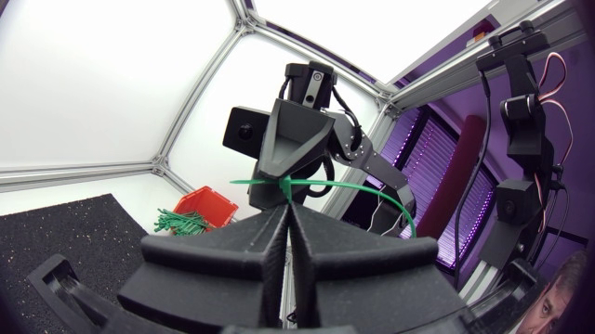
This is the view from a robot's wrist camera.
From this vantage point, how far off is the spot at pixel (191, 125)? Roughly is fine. 82cm
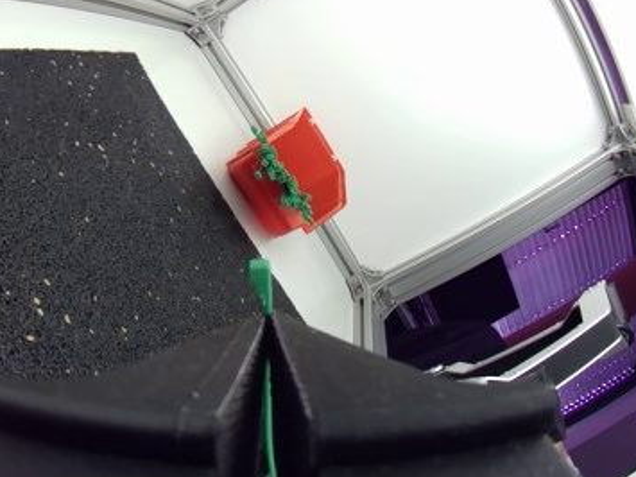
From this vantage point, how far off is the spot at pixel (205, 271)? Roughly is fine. 38cm
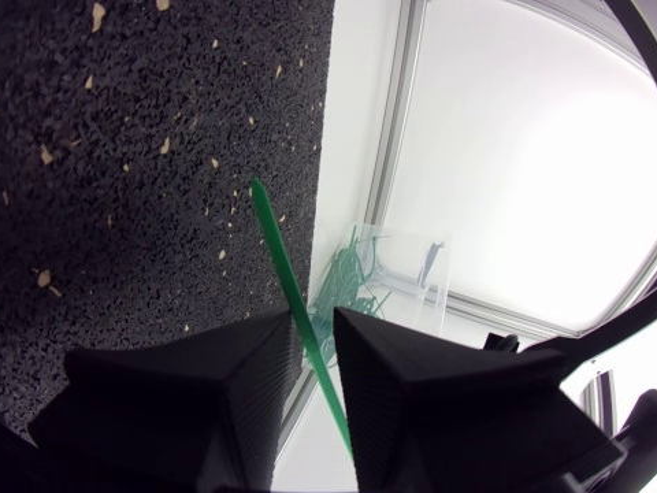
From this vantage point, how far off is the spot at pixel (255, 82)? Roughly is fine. 12cm
